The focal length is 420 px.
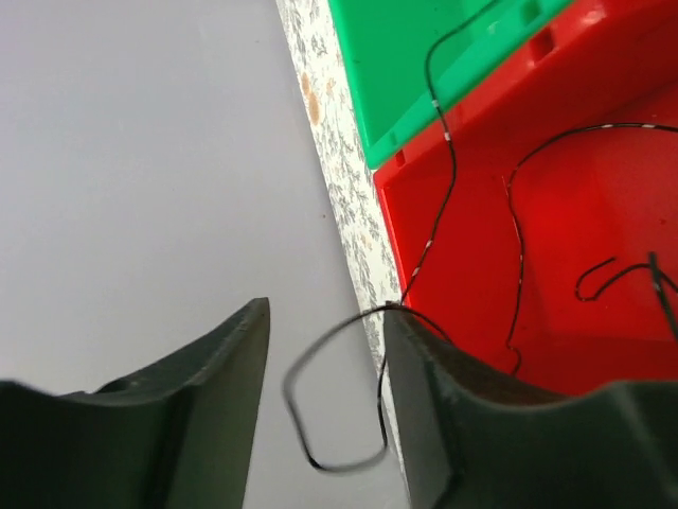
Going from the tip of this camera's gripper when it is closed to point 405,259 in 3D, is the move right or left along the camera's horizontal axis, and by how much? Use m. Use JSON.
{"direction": "right", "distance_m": 0.040}

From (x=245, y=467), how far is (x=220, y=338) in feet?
0.116

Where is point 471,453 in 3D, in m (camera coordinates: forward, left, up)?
(0.060, -0.021, -0.028)

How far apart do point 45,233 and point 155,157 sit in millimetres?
150

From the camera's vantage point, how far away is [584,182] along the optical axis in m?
0.190

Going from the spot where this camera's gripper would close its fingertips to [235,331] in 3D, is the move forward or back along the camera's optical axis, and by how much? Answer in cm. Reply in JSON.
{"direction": "back", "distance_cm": 4.4}

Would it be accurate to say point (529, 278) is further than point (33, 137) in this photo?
No

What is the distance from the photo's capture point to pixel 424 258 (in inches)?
8.62

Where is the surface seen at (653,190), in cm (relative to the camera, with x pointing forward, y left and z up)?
(16.2, -12.8, 2.7)

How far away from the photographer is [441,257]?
221 millimetres

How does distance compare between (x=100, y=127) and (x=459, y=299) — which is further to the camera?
(x=100, y=127)

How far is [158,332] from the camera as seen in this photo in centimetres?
46.4

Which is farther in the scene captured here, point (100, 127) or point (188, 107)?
point (188, 107)

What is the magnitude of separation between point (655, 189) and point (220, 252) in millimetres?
430

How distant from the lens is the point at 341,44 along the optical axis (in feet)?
0.752

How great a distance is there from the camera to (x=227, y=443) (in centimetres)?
8.8

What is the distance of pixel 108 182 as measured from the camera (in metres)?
0.487

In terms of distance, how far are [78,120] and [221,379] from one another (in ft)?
1.755

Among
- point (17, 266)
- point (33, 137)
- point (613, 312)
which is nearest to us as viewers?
point (613, 312)

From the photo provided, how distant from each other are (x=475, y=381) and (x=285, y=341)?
43.8cm

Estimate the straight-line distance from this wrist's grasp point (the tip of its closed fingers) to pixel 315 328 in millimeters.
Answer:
370

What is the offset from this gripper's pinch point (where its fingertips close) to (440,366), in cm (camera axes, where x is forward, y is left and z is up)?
(-6.6, -2.3, -0.4)

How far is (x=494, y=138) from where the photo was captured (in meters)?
0.172

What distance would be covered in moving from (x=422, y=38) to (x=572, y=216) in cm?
12.9

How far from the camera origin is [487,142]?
177 millimetres

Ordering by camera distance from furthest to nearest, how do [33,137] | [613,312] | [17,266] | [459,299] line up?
[33,137] > [17,266] > [459,299] > [613,312]

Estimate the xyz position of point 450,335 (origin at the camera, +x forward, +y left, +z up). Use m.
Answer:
(0.215, -0.062, -0.040)
